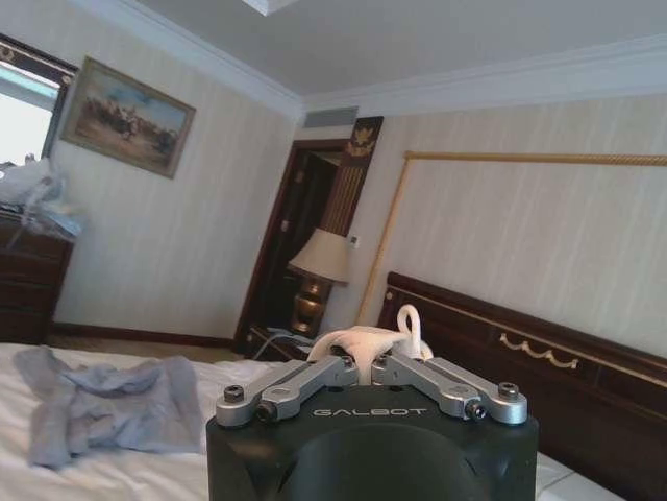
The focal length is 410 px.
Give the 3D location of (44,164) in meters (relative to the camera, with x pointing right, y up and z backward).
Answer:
(-1.810, 0.568, -2.528)

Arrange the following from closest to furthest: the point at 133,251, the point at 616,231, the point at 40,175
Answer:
the point at 616,231 < the point at 40,175 < the point at 133,251

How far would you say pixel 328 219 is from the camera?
10.577 feet

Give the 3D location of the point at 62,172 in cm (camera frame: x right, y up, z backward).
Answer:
(-174.2, 52.8, -259.2)

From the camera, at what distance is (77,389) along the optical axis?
105.1 centimetres

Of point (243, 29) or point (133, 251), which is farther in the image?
point (133, 251)

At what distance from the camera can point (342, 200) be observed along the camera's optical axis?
315.6 centimetres

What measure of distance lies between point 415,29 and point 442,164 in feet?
2.530

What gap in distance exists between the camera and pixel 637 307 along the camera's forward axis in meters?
1.646

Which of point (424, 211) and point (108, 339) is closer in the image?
point (424, 211)

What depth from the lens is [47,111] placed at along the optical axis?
8.907 feet

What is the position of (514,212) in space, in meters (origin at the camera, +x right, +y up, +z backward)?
(0.928, 0.225, -2.127)

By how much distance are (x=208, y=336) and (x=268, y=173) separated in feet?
5.281

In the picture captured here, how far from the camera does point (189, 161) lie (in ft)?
11.118

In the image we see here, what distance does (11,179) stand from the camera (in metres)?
2.420

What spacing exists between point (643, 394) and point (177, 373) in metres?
1.730

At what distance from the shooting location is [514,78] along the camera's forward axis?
229.3 centimetres

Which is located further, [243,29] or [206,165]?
[206,165]

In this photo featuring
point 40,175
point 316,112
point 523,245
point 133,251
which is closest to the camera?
point 523,245

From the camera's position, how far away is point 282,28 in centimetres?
265.2

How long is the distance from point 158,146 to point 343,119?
58.59 inches

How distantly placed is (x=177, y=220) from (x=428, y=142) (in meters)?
2.117

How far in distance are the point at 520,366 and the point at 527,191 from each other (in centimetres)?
87.9
